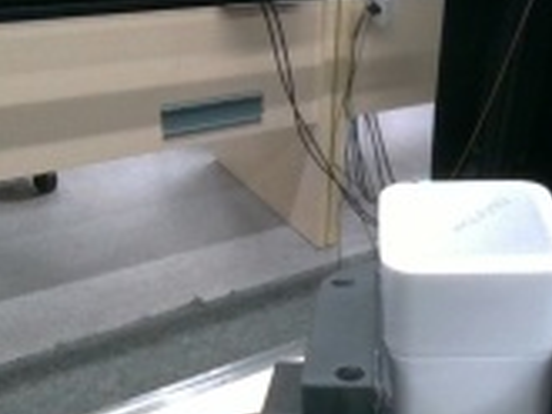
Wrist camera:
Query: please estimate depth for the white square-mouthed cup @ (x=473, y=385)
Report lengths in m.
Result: 0.08 metres.
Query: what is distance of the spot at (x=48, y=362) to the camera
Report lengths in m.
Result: 1.44 metres.
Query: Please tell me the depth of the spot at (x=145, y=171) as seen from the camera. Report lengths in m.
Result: 2.18 metres.
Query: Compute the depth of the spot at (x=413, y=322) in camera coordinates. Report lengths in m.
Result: 0.08 metres.
